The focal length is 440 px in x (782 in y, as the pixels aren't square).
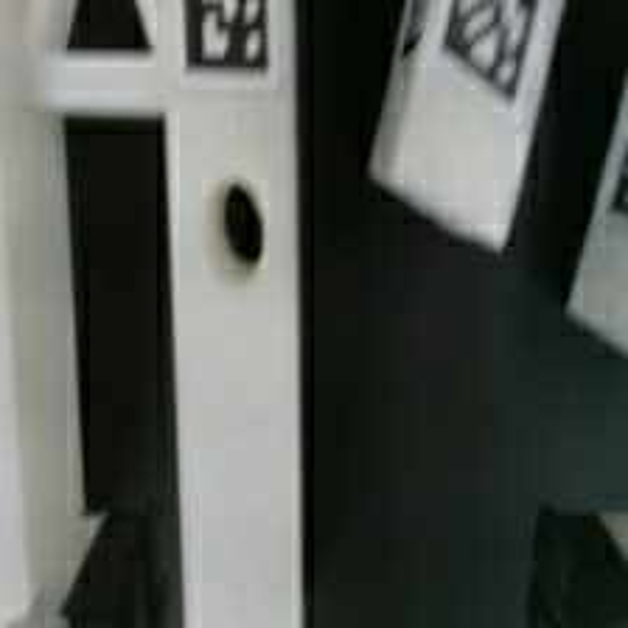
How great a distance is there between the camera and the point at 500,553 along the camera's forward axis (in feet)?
0.489

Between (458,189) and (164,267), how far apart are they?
0.090 m

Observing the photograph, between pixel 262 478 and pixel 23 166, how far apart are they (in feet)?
0.272

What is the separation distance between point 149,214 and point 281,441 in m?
0.060

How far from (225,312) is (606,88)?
0.406ft

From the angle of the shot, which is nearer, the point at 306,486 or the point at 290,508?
the point at 290,508

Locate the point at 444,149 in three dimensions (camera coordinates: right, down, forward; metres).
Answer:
(0.032, -0.023, 0.113)

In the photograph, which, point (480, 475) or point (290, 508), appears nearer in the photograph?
point (290, 508)

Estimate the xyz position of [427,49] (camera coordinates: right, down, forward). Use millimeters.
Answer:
(27, -37, 111)

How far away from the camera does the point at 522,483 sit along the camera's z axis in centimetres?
14.8

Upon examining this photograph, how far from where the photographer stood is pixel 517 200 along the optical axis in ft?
0.461

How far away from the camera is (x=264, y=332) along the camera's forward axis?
11.7 cm

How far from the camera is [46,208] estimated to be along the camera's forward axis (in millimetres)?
132

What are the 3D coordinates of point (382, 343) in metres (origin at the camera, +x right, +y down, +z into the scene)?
(0.021, 0.006, 0.143)

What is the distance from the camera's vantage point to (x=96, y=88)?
0.131 meters

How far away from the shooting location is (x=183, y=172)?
11.4cm

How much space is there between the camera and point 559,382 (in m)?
0.145

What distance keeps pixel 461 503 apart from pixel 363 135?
0.075 metres

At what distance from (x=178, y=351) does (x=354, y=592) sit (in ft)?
0.248

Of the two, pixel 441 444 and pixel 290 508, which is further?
pixel 441 444

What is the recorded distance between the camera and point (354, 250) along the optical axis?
0.141 metres
